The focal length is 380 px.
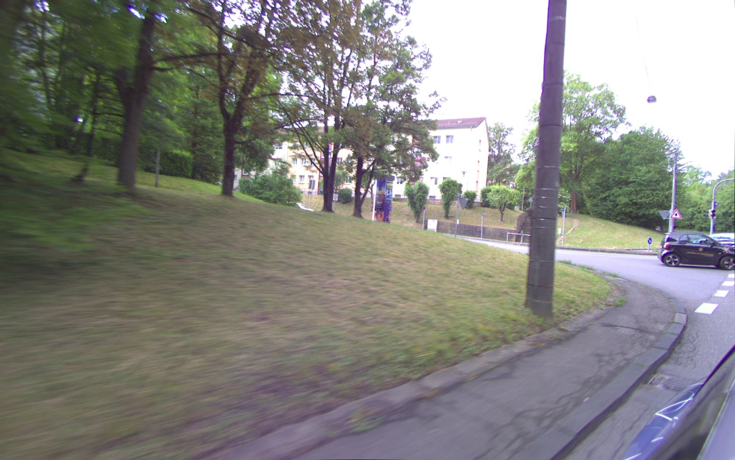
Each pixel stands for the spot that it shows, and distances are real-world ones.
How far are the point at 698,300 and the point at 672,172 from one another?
52168mm

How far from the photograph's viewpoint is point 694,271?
47.1 feet

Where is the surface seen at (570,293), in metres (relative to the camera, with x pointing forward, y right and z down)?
(6.97, 3.82, 1.19)

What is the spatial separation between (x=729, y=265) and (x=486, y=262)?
14425 millimetres

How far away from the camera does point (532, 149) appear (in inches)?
2295

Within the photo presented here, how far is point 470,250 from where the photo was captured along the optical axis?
10.7m

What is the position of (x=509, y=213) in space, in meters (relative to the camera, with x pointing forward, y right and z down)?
(43.56, 16.80, -1.30)

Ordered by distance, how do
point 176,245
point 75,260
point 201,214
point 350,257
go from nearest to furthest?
point 75,260 → point 176,245 → point 350,257 → point 201,214

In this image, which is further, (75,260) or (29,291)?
(75,260)

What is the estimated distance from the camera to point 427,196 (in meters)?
44.0

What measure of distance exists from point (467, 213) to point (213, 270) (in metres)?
42.5

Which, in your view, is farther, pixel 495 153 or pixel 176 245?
pixel 495 153

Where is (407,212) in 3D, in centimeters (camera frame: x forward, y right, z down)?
(4707, 556, -152)

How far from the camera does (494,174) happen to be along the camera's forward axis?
7230 centimetres

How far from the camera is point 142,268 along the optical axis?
15.2 ft

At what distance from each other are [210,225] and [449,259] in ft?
16.7

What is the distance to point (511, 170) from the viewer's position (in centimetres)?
7168

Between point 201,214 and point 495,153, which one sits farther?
point 495,153

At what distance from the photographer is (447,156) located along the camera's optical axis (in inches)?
2023

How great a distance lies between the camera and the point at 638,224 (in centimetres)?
5082

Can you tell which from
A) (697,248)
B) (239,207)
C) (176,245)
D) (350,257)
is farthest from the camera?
(697,248)

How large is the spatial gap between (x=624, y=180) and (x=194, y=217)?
58.6m

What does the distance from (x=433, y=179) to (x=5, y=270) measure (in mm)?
50606
